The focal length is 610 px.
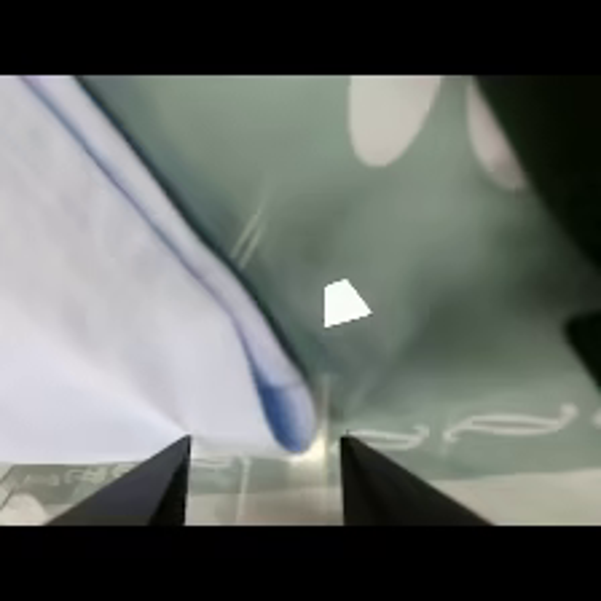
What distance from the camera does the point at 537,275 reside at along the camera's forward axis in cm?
13.6

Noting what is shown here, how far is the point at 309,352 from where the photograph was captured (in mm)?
182

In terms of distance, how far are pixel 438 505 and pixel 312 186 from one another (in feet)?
0.259

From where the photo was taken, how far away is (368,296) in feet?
0.517

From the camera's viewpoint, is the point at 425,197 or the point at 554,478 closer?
the point at 425,197

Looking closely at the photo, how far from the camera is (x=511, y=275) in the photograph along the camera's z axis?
0.138m

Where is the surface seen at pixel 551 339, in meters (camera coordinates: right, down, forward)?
(0.070, 0.001, 0.148)

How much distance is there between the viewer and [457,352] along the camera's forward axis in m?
0.162

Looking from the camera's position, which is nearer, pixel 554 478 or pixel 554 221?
pixel 554 221

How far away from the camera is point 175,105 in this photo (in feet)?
0.442

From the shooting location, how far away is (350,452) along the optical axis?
0.598ft

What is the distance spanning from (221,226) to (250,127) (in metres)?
0.031

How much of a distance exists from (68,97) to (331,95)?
0.198ft

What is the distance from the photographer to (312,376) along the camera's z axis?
19.1cm

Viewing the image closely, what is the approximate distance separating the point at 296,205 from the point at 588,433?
0.101 m

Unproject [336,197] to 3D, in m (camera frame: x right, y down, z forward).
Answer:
(0.017, -0.031, 0.139)

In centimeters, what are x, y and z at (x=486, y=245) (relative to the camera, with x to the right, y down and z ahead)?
(4.9, -1.9, 13.5)

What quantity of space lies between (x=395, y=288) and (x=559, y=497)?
9.5cm

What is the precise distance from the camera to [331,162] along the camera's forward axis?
5.21 inches

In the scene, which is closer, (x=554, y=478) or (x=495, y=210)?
(x=495, y=210)

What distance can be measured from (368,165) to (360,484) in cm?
8.8
